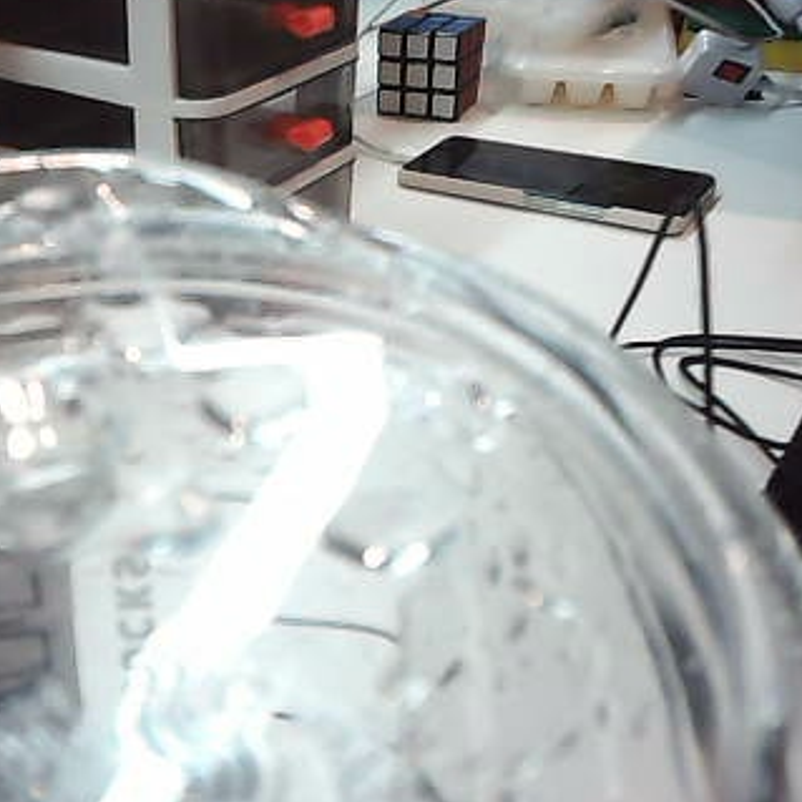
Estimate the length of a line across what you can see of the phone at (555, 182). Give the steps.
True size ≈ 16.6 cm
Edges: (412, 160), (710, 207)
Size in the image = √((710 - 412)² + (207 - 160)²) = 302 px
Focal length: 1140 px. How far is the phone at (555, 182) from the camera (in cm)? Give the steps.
Depth = focal length · true size / size in the image = 1140 · 16.6 / 302 = 62.7 cm
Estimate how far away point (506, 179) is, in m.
0.64
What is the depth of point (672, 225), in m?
0.59
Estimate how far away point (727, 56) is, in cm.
75.9
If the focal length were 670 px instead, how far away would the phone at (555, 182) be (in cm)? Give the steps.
Depth = focal length · true size / size in the image = 670 · 16.6 / 302 = 36.8 cm
